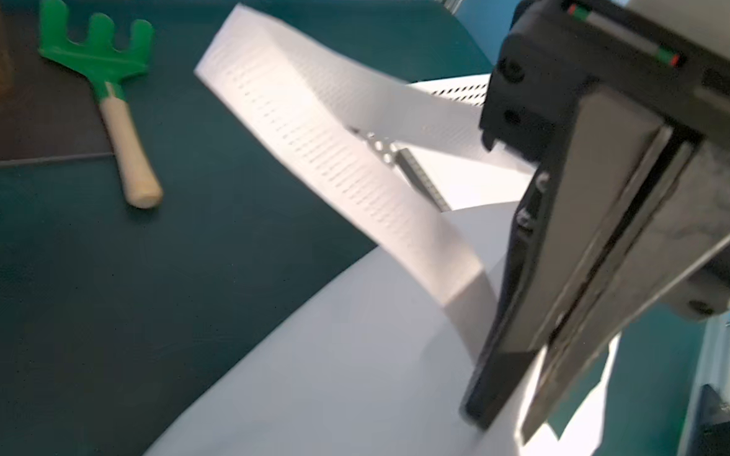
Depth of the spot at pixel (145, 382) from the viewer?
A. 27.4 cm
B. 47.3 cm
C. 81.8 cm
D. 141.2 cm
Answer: A
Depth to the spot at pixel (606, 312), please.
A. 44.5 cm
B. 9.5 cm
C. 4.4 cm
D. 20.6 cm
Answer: B
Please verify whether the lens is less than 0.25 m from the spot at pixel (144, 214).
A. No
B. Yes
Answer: A
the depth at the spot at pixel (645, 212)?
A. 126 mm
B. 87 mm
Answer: B
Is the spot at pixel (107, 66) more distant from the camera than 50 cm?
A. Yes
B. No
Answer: B
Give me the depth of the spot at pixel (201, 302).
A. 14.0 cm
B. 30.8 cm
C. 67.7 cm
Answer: B
